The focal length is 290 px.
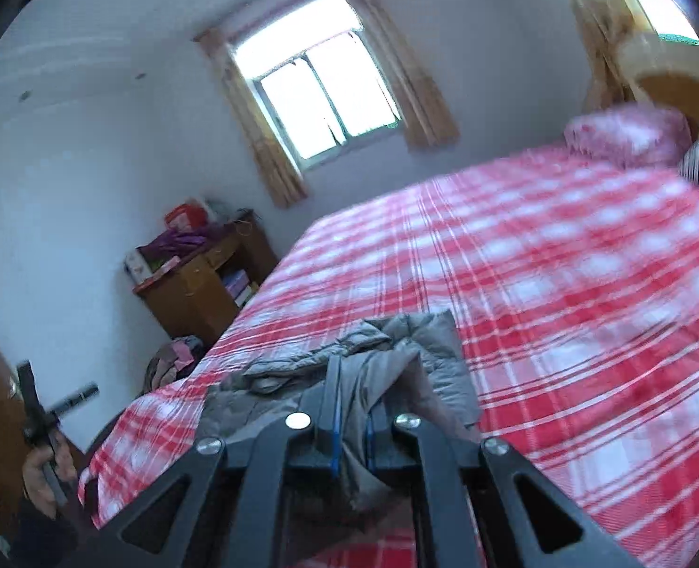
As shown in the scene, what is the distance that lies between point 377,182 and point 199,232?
1375 millimetres

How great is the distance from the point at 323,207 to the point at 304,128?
2.277ft

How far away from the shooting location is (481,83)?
1532mm

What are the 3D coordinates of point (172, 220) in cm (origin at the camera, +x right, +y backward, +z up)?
(-148.3, -206.2, 54.1)

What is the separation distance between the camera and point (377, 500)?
0.071m

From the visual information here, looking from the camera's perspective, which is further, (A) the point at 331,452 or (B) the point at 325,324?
(B) the point at 325,324

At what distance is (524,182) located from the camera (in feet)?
2.632

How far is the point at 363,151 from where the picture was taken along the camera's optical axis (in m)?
2.027

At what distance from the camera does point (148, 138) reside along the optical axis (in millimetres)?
1982

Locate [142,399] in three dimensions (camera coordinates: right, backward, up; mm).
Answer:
(-613, -647, -336)

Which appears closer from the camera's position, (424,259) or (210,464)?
(210,464)

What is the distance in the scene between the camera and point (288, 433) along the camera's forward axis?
0.073 metres

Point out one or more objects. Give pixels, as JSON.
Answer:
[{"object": "jacket", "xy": [395, 347]}]

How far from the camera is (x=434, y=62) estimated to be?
1533 millimetres

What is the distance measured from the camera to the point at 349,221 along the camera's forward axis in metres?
1.260

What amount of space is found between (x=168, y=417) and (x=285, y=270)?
0.669 m

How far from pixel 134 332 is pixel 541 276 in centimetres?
222.2

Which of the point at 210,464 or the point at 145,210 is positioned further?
the point at 145,210
